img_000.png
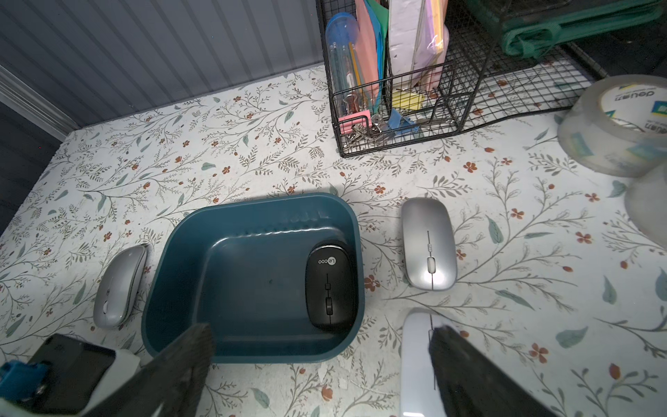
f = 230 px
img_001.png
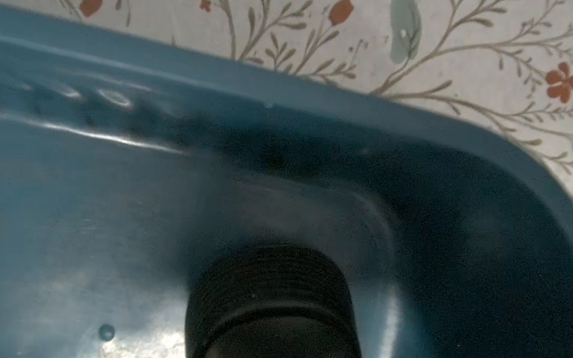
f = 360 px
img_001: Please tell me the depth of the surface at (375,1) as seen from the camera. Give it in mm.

135

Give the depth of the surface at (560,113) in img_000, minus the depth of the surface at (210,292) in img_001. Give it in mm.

223

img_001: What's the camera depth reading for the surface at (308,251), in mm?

127

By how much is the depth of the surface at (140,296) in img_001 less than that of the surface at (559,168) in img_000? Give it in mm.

176

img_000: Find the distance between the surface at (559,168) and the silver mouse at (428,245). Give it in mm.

206

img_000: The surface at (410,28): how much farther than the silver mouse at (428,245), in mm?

42

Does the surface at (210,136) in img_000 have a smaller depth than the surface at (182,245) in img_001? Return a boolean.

False

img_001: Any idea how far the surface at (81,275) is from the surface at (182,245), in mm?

36

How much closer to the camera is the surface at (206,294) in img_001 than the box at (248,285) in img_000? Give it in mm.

197

